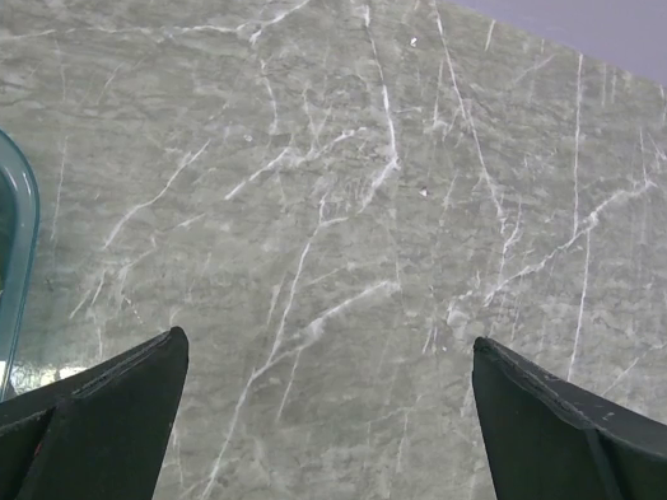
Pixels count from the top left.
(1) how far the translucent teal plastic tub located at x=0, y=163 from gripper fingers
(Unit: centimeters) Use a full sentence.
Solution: Measured at the fingertips, my distance to the translucent teal plastic tub located at x=0, y=163 is 25.5 cm.
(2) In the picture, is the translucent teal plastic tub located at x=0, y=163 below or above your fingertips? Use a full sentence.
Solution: The translucent teal plastic tub located at x=0, y=163 appears above the fingertips in the picture.
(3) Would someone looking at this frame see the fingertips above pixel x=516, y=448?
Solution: Yes.
